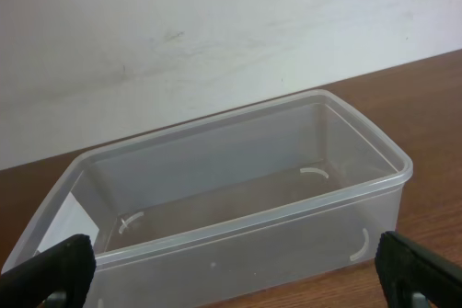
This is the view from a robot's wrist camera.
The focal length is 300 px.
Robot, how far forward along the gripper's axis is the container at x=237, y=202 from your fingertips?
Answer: Roughly 9.2 inches
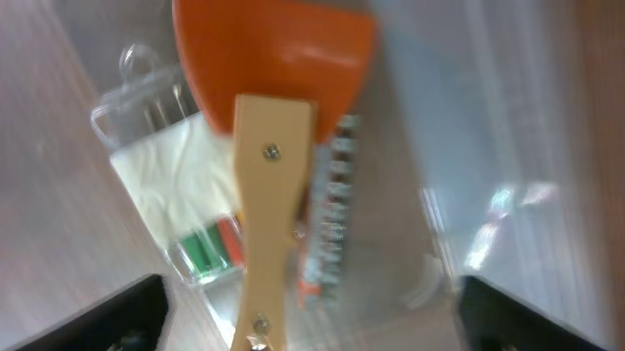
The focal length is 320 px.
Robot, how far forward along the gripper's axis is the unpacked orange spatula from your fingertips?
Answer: Roughly 3.5 inches
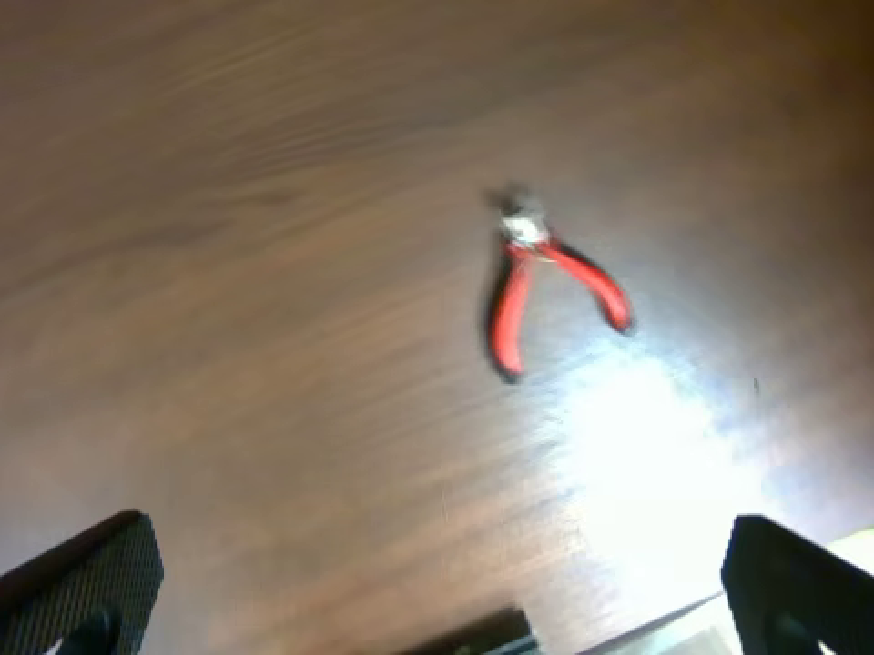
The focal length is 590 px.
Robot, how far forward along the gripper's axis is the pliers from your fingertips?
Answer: Roughly 9.5 inches
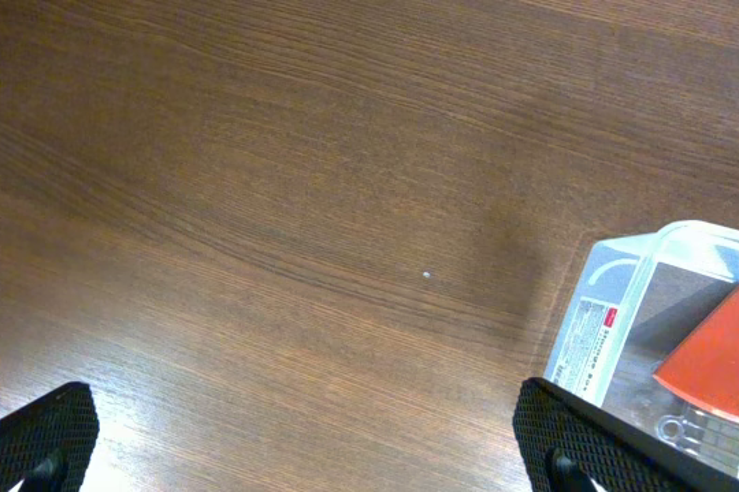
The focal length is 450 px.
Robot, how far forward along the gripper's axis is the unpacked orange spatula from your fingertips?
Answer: Roughly 6.7 inches
